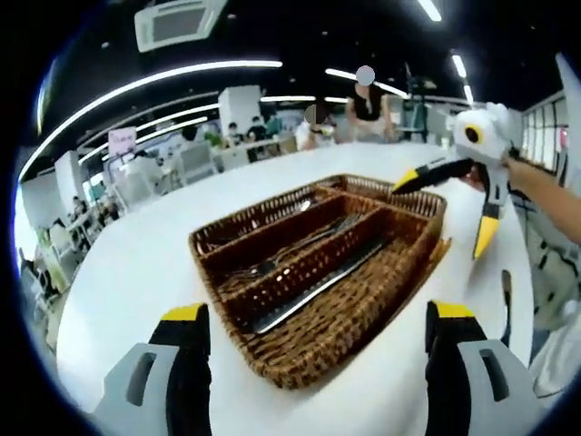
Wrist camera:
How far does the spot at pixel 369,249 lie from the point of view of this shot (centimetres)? Depth: 25.1 centimetres.
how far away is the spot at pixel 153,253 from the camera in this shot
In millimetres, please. 304 millimetres or so.
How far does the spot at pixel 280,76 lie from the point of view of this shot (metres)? Approximately 3.330 metres.
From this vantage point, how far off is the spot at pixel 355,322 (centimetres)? Approximately 11.9 centimetres.
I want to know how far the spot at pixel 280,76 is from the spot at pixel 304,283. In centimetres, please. About 462.0 centimetres.
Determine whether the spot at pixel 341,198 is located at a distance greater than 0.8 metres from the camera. no
